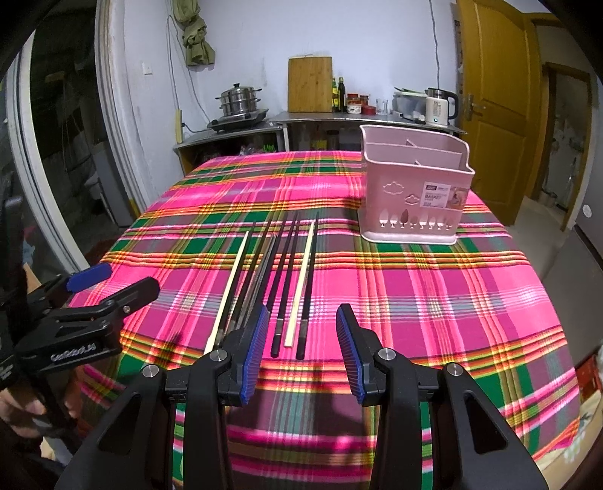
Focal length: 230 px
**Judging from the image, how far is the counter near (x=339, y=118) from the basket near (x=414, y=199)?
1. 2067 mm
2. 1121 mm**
2. 1121 mm

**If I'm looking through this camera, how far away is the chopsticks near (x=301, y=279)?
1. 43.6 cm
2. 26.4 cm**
2. 26.4 cm

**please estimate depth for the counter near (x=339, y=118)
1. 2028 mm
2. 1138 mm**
2. 1138 mm

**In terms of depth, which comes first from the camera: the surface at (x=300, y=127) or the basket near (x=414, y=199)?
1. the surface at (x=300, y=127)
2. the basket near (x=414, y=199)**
2. the basket near (x=414, y=199)

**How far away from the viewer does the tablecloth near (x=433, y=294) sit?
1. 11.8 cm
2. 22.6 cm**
2. 22.6 cm

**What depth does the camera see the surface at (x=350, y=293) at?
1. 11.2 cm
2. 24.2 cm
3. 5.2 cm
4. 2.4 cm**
2. 24.2 cm

